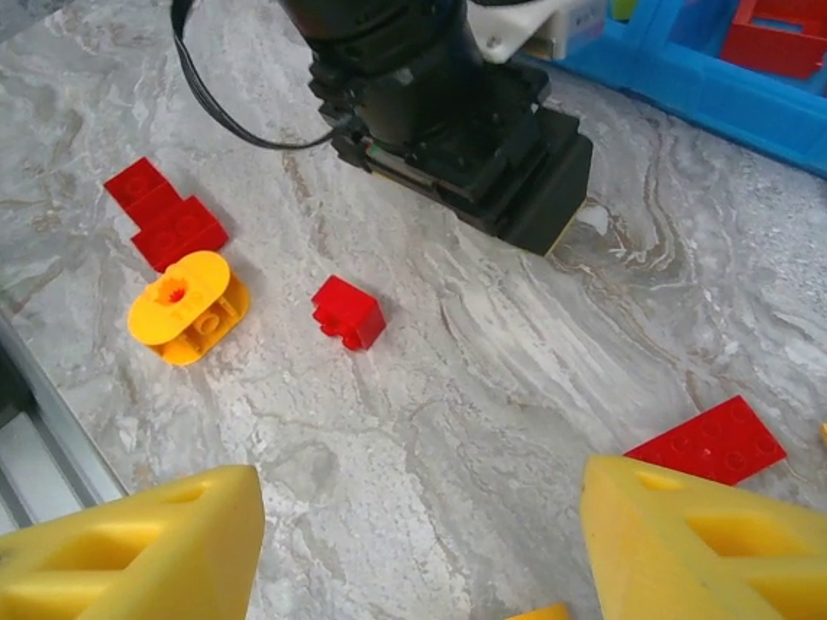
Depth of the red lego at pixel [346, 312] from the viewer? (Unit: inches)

about 11.6 in

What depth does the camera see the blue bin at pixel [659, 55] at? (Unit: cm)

about 33.1 cm

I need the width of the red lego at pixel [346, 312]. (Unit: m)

about 0.028 m

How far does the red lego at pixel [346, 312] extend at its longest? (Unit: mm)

about 41 mm

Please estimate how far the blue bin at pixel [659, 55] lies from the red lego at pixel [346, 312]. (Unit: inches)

about 9.3 in

